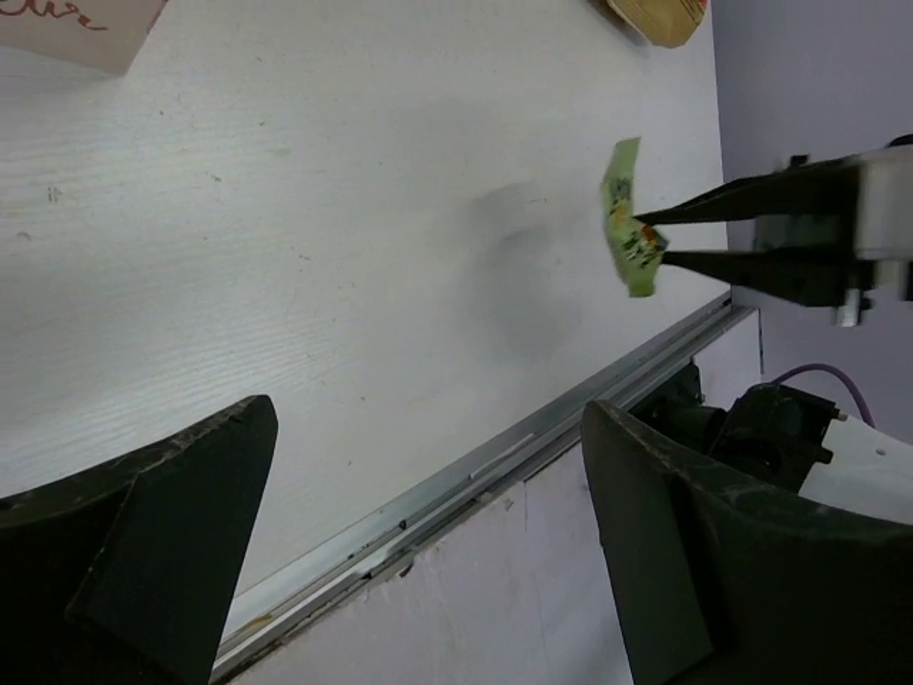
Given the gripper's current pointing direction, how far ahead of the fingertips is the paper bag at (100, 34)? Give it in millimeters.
136

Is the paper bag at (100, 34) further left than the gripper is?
Yes

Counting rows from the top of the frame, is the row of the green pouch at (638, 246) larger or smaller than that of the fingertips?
Smaller

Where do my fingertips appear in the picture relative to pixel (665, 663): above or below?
Above

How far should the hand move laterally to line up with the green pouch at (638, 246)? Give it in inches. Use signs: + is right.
4.8

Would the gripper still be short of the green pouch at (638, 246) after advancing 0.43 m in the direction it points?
No

